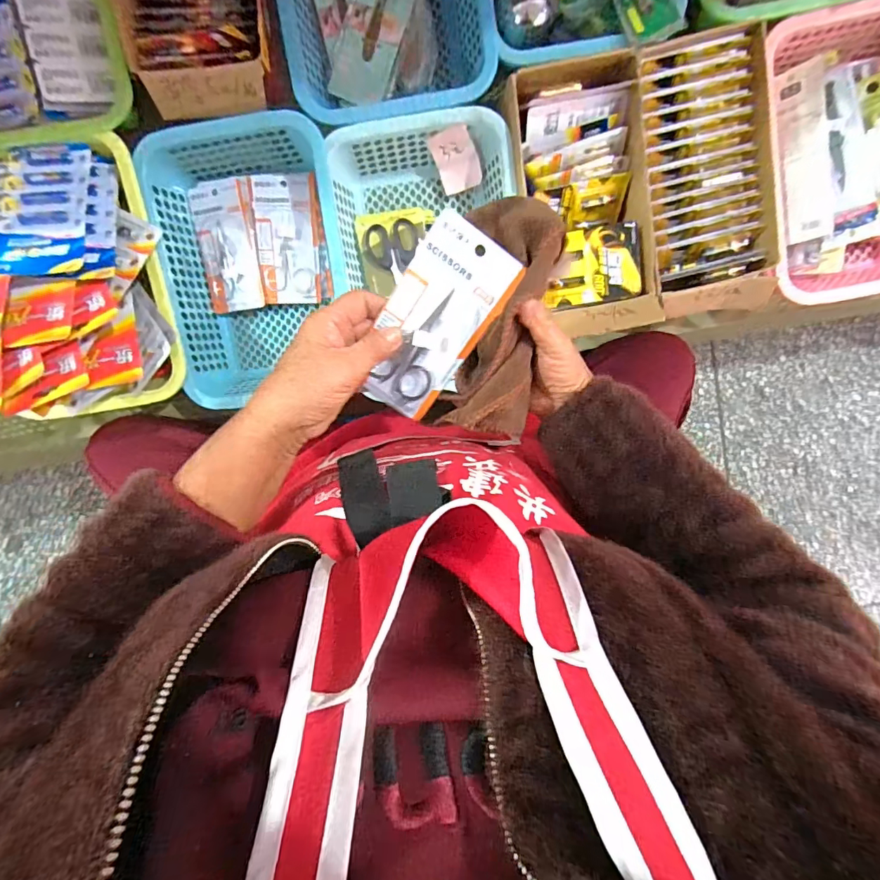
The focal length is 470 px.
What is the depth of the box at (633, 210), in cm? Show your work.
Edge pixels: (565, 60), (600, 337)
True size across the view ≈ 32.3 cm
Size in the image = √((600 − 565)² + (337 − 60)²) = 279 px
Distance = focal length × true size / size in the image = 470 × 32.3 / 279 = 54.4 cm
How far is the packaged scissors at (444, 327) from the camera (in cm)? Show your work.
Edge pixels: (485, 234), (381, 403)
True size across the view ≈ 15.4 cm
Size in the image = √((485 − 381)² + (403 − 234)²) = 198 px
Distance = focal length × true size / size in the image = 470 × 15.4 / 198 = 36.6 cm
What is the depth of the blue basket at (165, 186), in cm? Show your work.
Edge pixels: (174, 126), (237, 409)
True size across the view ≈ 35.6 cm
Size in the image = √((237 − 174)² + (409 − 126)²) = 290 px
Distance = focal length × true size / size in the image = 470 × 35.6 / 290 = 57.7 cm
